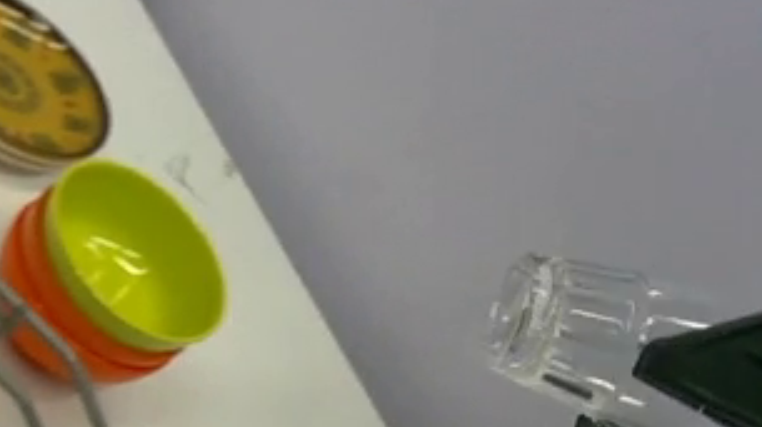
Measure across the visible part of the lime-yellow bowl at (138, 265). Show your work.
Physical size ≈ 11.2 cm
Edges: (57, 182), (209, 334)
Apparent size = sqrt((209 - 57)^2 + (334 - 182)^2) = 215 px
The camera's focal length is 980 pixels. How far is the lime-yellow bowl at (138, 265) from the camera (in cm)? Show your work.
Distance = focal length * physical size / apparent size = 980 * 11.2 / 215 = 51.1 cm
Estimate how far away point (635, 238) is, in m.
0.761
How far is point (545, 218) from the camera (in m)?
0.791
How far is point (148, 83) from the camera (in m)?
0.816
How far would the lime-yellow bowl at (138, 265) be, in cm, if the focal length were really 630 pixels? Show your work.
Distance = focal length * physical size / apparent size = 630 * 11.2 / 215 = 32.8 cm
